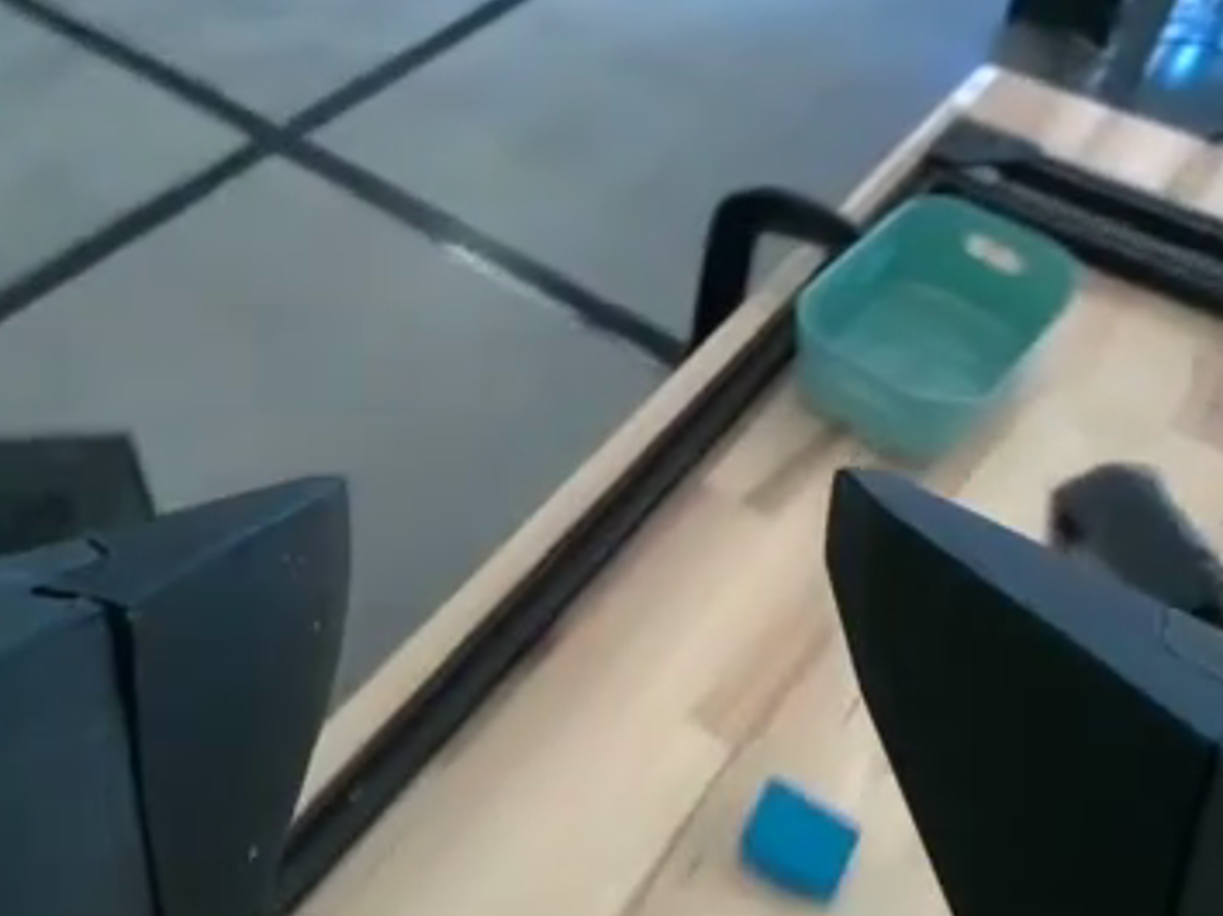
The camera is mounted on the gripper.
Q1. Not the length, the width: how wide is the teal tray @ (931, 312)?
Options: 6 centimetres | 12 centimetres
A1. 12 centimetres

Q2. dist the small blue cube @ (799, 838) to the teal tray @ (931, 312)?
Options: 34 centimetres | 17 centimetres
A2. 34 centimetres

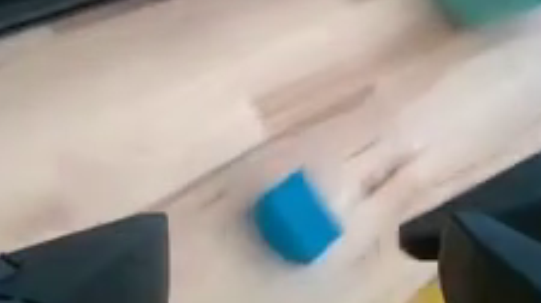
Q3. Not the length, the width: how wide is the small blue block @ (299, 227)?
Options: 2 centimetres | 3 centimetres
A3. 3 centimetres

